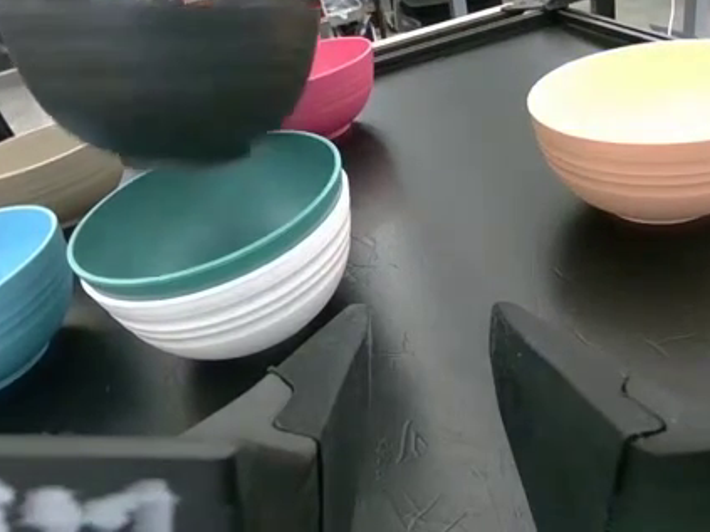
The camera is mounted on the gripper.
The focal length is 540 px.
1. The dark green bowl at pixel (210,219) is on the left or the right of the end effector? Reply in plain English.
To grasp the dark green bowl at pixel (210,219), the jaws have to slide left.
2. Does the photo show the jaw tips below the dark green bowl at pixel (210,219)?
Yes.
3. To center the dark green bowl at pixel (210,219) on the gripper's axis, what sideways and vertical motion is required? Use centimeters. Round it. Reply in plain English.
The alignment correction needed for the dark green bowl at pixel (210,219) in the tool frame is 12 cm left and 6 cm down.
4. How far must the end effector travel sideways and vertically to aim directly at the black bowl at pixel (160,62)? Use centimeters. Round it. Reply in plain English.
In the wrist camera view, aligning the jaws with the black bowl at pixel (160,62) takes a move of 10 cm left and 4 cm up.
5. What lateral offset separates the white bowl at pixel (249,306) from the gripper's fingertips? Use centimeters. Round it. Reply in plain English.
Measured sideways from the fingers, the position of the white bowl at pixel (249,306) is 7 cm left.
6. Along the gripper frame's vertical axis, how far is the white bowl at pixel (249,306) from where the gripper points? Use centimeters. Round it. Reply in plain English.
The up/down move of the end effector in its own frame that lines it up with the white bowl at pixel (249,306) is 7 cm down.
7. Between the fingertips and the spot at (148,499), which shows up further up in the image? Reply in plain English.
In the image, the fingertips appear further up.
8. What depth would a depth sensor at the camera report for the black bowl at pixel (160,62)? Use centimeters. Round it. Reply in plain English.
The distance between the lens and the black bowl at pixel (160,62) is 21 cm.
